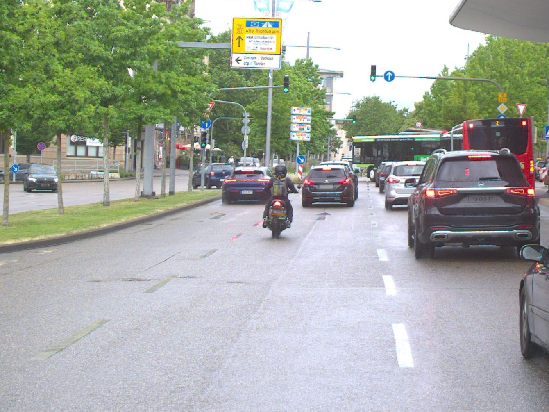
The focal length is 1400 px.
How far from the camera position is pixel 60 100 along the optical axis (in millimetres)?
32553

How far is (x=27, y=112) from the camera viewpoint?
105ft

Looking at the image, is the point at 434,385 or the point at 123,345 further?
the point at 123,345

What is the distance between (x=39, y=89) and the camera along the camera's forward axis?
31.7 m

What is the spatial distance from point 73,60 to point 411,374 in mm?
28583

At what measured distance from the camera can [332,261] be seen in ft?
76.3

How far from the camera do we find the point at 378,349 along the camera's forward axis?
1230 centimetres

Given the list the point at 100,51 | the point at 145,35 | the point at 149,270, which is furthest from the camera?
the point at 145,35

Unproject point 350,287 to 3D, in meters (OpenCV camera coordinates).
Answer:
(1.02, 1.07, 18.72)

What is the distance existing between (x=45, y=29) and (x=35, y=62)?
1.50 metres

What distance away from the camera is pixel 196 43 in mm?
53082

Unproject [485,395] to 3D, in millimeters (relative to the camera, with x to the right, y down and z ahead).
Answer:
(1499, 1336, 9998)

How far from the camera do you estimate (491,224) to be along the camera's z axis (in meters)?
22.0

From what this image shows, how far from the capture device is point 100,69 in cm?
3862

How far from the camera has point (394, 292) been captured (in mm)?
17617

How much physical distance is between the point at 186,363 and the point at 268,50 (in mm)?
41728

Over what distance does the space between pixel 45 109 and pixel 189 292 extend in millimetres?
21555

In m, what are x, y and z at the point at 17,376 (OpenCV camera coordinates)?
(-1.97, 1.29, 10.71)

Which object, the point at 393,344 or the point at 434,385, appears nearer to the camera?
the point at 434,385

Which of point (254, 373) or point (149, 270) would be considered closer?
point (254, 373)

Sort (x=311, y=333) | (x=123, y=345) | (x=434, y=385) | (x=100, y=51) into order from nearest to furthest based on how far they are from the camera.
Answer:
1. (x=434, y=385)
2. (x=123, y=345)
3. (x=311, y=333)
4. (x=100, y=51)

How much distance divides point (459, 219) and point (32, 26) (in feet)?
45.1

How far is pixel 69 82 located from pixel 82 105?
4872 millimetres
